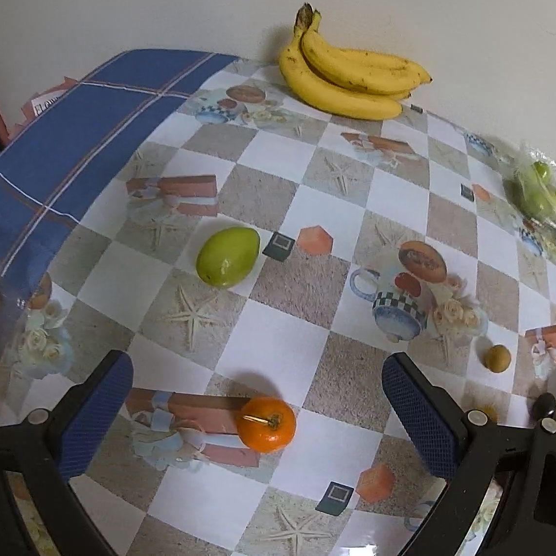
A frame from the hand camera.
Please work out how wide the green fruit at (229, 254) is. 3.8 cm
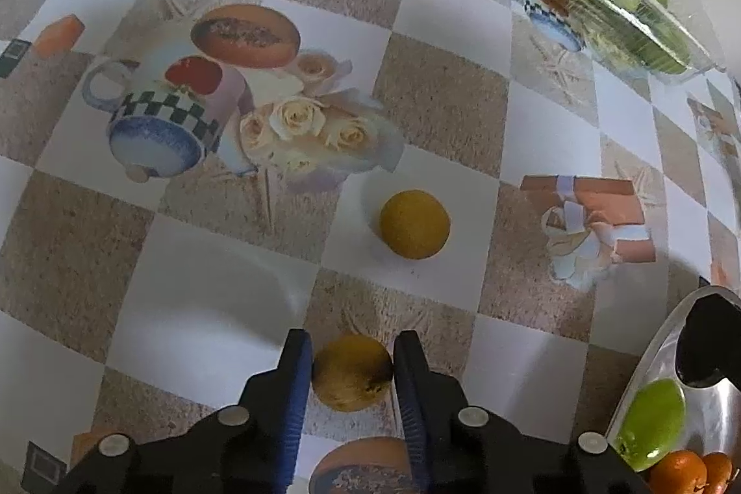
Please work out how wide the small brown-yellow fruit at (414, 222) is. 2.6 cm
